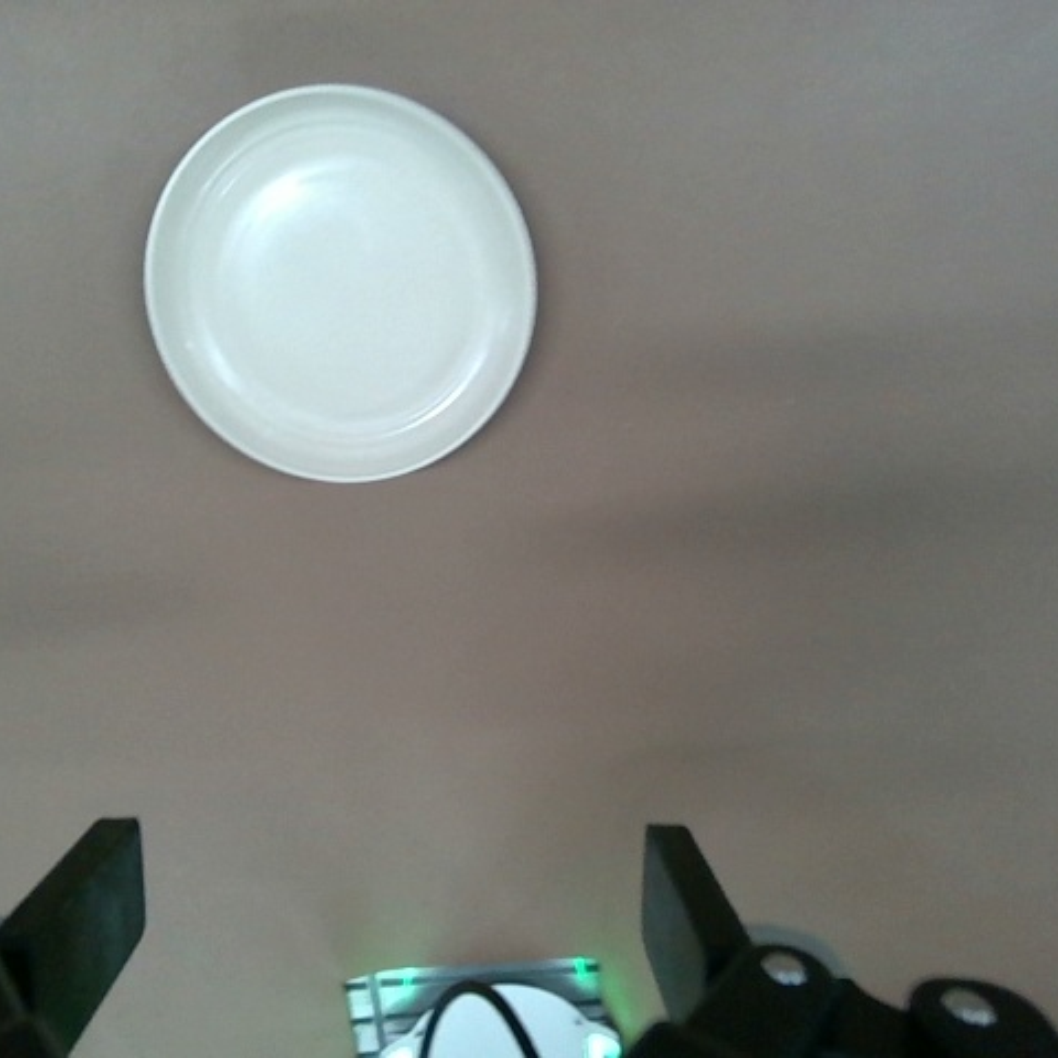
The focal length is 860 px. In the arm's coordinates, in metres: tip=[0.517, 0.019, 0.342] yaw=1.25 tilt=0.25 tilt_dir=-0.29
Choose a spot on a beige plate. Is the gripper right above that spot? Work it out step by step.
Beige plate: at (340, 285)
Where the gripper would land: (424, 428)
Error right in the image ~ -0.044 m
Error up in the image ~ 0.077 m
Image right, in the arm's axes = (cos(yaw), sin(yaw)) = (cos(1.25), sin(1.25)) = (0.315, 0.949)
Image up, in the arm's axes = (-sin(yaw), cos(yaw)) = (-0.949, 0.315)
Move = error right * image right + error up * image up = -0.044 * (0.315, 0.949) + 0.077 * (-0.949, 0.315) = (-0.087, -0.018) m
Goal = tip + move = (0.517, 0.019) + (-0.087, -0.018) = (0.430, 0.001) m
Distance to move = sqrt((-0.087)**2 + (-0.018)**2) = 0.089 m
Lined up (within 0.02 m)? 0.089 >= 0.02, so no
